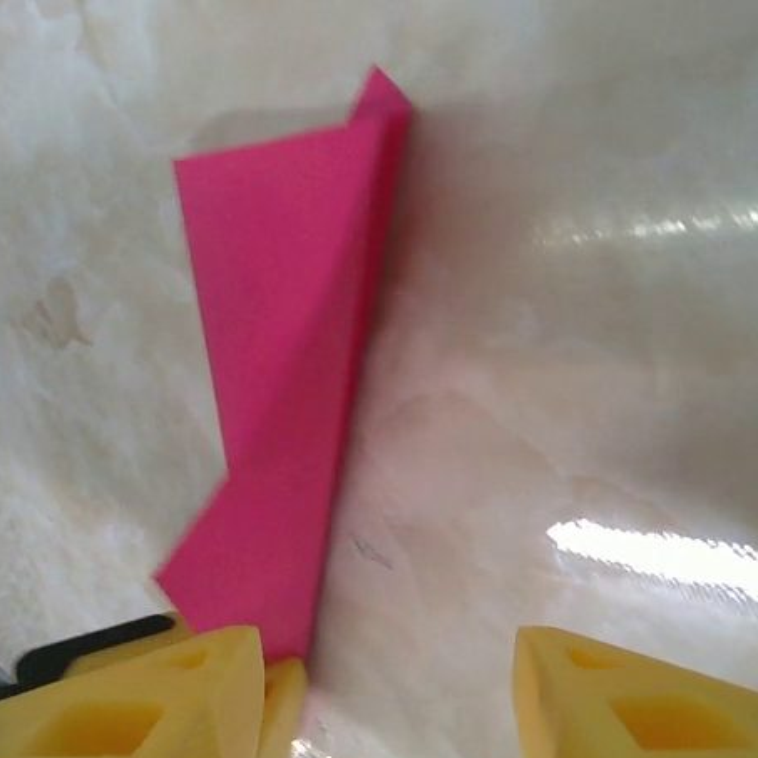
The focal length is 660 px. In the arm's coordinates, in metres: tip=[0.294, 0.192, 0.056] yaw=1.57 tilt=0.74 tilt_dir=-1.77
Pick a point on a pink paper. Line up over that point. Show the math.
Pink paper: at (286, 216)
Where the gripper would land: (554, 532)
Offset right in the image ≈ -0.065 m
Offset up in the image ≈ 0.058 m
Image right, in the arm's axes = (cos(yaw), sin(yaw)) = (cos(1.57), sin(1.57)) = (0.001, 1.000)
Image up, in the arm's axes = (-sin(yaw), cos(yaw)) = (-1.000, 0.001)
Move = offset right × image right + offset up × image up = -0.065 × (0.001, 1.000) + 0.058 × (-1.000, 0.001) = (-0.058, -0.065) m
New position = tip + move = (0.294, 0.192) + (-0.058, -0.065) = (0.236, 0.127) m
Length of the move = √((-0.058)² + (-0.065)²) = 0.087 m
Already lined up (within 0.02 m)? 0.087 ≥ 0.02, so no
